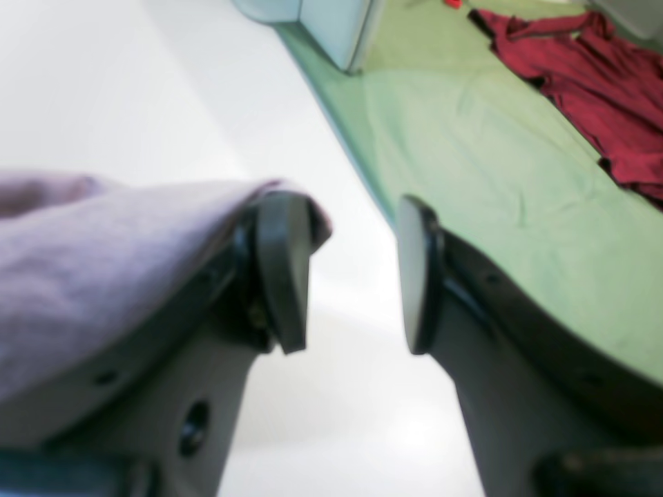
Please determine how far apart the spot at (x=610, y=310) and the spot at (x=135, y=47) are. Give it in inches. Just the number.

19.7

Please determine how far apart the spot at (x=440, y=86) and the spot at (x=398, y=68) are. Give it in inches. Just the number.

2.3

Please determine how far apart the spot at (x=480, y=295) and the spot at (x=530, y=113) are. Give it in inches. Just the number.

20.7

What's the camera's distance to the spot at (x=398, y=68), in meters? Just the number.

0.467

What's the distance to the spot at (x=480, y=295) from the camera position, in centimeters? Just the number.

7.5

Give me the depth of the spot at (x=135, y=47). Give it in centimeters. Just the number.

35.6

